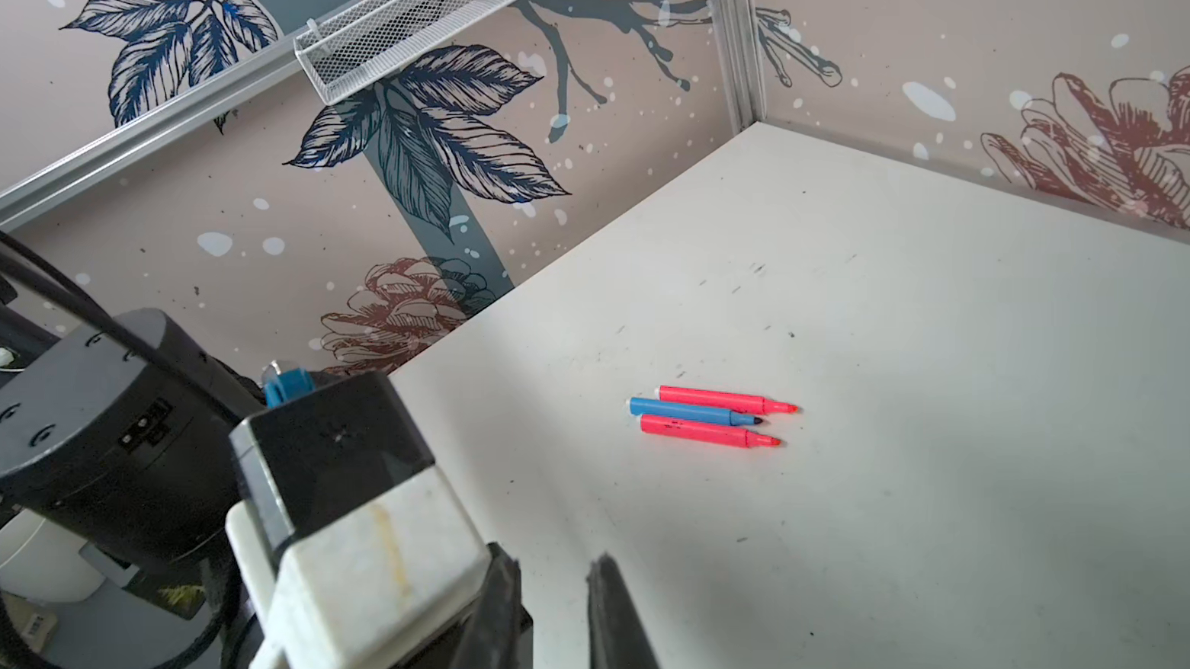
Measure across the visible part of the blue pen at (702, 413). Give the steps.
Real size ≈ 11.5 cm
Endpoints: (629, 406), (760, 420)
Size in the image = sqrt((760 - 629)^2 + (420 - 406)^2) = 132 px
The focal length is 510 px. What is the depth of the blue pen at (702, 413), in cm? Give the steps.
Distance = focal length * real size / size in the image = 510 * 11.5 / 132 = 44.4 cm
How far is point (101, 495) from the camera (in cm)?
14.2
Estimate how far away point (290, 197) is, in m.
0.62
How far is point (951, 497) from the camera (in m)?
0.35
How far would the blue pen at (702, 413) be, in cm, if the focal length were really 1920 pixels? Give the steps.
Distance = focal length * real size / size in the image = 1920 * 11.5 / 132 = 167.3 cm
